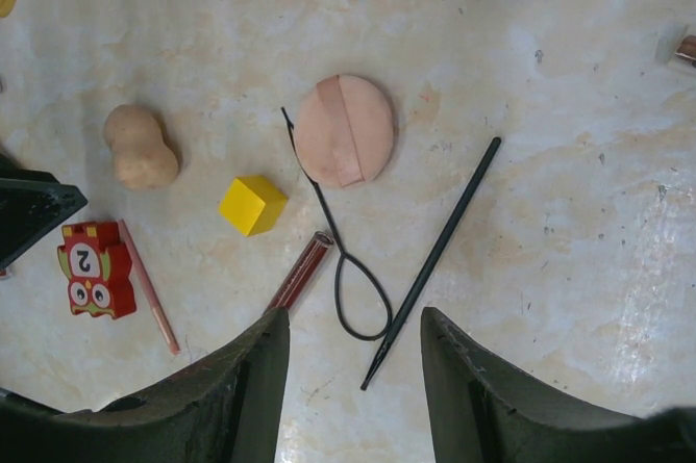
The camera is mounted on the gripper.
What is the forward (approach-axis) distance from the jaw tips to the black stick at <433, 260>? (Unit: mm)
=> Approximately 75 mm
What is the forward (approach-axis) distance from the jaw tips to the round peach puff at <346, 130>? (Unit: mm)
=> Approximately 124 mm
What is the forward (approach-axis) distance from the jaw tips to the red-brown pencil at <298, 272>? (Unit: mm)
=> Approximately 86 mm
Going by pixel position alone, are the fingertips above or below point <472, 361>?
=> Above
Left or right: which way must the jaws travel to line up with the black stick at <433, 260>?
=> Right
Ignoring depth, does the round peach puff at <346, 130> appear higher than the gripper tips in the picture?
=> Yes
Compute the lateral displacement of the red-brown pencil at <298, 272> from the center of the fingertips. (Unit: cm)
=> Left 3.7 cm
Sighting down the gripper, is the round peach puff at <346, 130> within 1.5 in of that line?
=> Yes
